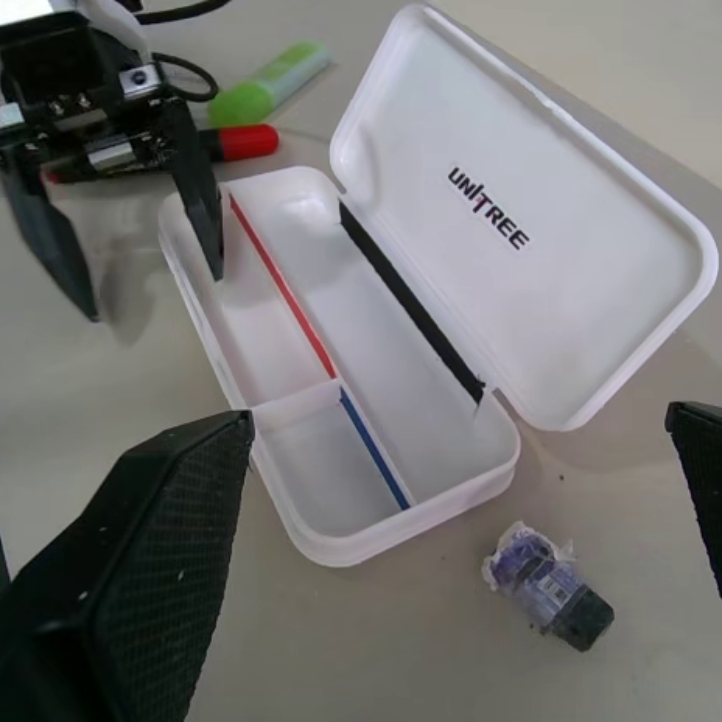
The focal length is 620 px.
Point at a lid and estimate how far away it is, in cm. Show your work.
Pixel: (553, 263)
Endpoints: (427, 304), (578, 123)
Size in pixels = sqrt((578 - 427)^2 + (304 - 123)^2) = 236 px
True size: about 9.1 cm
Depth = focal length * true size / size in pixels = 620 * 9.1 / 236 = 23.9 cm
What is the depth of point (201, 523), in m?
0.080
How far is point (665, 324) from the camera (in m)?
0.191
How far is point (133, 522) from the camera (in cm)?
6.5
